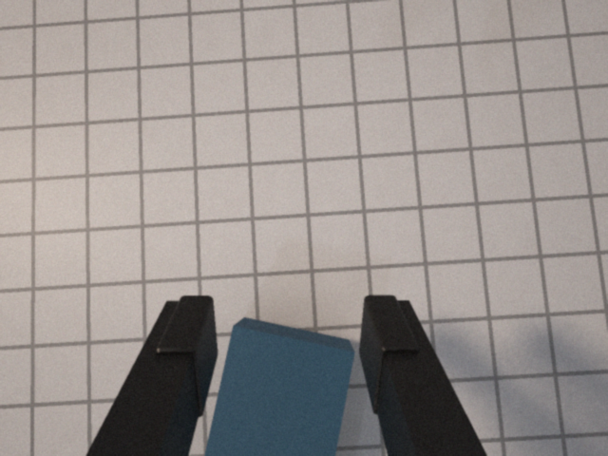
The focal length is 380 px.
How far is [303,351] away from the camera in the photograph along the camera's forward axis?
0.166m

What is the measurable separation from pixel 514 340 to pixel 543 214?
6.6 cm

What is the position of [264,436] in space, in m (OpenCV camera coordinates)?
(-0.017, 0.089, 0.163)

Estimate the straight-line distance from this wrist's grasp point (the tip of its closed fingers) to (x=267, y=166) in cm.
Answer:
11.7

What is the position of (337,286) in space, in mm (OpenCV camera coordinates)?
(17, 30, 196)

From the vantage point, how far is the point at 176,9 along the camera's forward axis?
8.40 inches

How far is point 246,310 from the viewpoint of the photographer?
7.73 inches

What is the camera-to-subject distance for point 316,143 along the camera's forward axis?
20.4 centimetres

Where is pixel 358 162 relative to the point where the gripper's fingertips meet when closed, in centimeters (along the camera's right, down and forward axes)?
(3.3, -6.1, 9.8)

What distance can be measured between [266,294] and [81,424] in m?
0.113

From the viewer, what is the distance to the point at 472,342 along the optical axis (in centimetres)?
19.2

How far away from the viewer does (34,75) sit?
212mm

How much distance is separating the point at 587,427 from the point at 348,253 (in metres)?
0.144

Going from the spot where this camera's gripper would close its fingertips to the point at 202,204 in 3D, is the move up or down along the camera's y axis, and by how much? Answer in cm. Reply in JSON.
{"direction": "up", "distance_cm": 3.9}

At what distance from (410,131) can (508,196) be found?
0.061 m

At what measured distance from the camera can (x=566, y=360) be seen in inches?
7.48

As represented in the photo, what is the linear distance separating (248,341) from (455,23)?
0.198 m

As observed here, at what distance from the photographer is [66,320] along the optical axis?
0.198 metres

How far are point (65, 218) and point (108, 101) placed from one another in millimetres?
68

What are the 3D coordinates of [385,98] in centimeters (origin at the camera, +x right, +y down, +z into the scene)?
(4.4, -7.0, 20.5)

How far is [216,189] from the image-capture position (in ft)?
0.666

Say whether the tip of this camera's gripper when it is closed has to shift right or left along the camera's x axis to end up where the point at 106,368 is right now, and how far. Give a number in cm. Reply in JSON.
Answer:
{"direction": "left", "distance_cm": 9.7}
